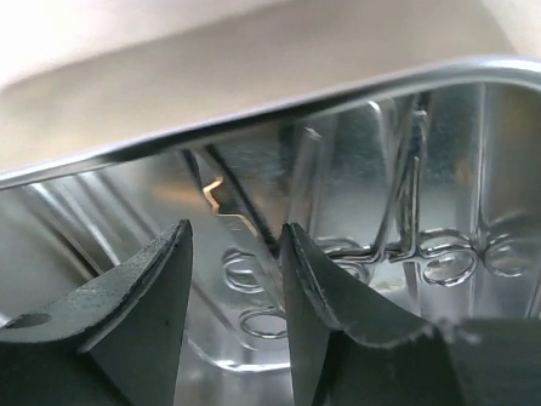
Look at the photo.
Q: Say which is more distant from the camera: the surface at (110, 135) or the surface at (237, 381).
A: The surface at (237, 381)
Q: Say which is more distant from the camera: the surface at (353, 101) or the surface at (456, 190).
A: The surface at (456, 190)
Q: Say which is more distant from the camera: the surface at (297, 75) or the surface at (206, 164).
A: The surface at (206, 164)
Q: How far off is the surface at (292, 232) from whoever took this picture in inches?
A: 5.2 inches
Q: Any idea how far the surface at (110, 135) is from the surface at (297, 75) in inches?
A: 1.4 inches
